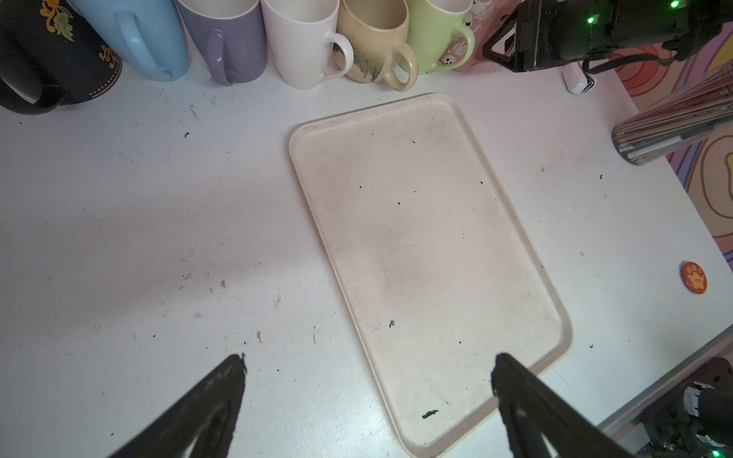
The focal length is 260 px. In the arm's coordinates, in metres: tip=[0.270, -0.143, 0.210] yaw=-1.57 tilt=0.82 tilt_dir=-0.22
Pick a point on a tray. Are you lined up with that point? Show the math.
Tray: at (416, 237)
Spot straight below the gripper: (323, 338)
Gap right in the image ≈ 0.112 m
Gap up in the image ≈ 0.111 m
Image right, in the arm's axes = (cos(yaw), sin(yaw)) = (cos(-1.57), sin(-1.57)) = (0.001, -1.000)
Image up, in the arm's axes = (-sin(yaw), cos(yaw)) = (1.000, 0.001)
Move = gap right × image right + gap up × image up = 0.112 × (0.001, -1.000) + 0.111 × (1.000, 0.001) = (0.111, -0.112) m
New position = tip + move = (0.270, -0.143) + (0.111, -0.112) = (0.381, -0.255) m
Length of the move = √(0.111² + (-0.112)²) = 0.158 m
Lined up (within 0.02 m)? 0.158 ≥ 0.02, so no
